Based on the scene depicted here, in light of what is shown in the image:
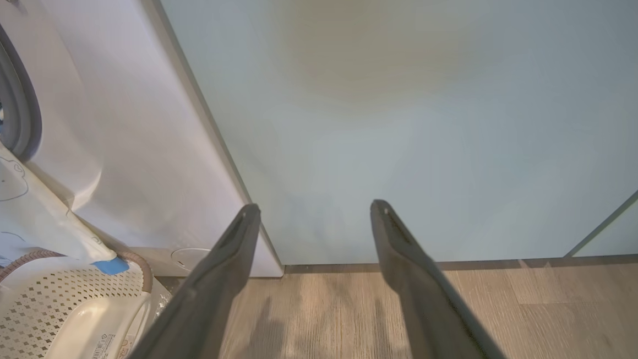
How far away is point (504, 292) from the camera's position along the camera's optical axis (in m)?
0.44

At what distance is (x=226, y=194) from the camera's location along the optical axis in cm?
28.3

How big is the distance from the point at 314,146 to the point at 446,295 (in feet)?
0.57

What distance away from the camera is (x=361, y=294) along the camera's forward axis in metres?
0.46

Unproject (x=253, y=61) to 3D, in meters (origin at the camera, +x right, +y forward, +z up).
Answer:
(-0.043, 0.174, 0.077)

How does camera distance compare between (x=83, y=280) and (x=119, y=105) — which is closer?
(x=119, y=105)

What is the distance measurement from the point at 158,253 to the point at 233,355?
19.7 centimetres

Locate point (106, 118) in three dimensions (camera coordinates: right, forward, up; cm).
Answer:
(-17.2, 20.9, 5.0)

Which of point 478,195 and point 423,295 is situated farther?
point 478,195

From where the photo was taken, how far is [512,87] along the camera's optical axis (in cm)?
18.5

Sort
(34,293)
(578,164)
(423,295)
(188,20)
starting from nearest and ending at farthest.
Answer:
(423,295), (188,20), (578,164), (34,293)

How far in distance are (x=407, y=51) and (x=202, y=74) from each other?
136 mm

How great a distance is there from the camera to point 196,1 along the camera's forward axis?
14.7cm

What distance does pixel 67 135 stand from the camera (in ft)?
0.82

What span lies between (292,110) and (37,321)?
589mm

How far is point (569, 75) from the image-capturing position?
0.18 metres

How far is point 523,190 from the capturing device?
0.27 metres

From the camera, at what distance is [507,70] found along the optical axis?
0.578ft

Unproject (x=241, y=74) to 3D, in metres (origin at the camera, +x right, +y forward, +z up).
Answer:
(-0.053, 0.180, 0.072)

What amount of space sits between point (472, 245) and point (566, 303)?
229 millimetres

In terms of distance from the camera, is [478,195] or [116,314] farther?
[116,314]

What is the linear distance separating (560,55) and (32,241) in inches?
23.05

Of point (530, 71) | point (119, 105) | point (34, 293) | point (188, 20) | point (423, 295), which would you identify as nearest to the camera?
point (423, 295)
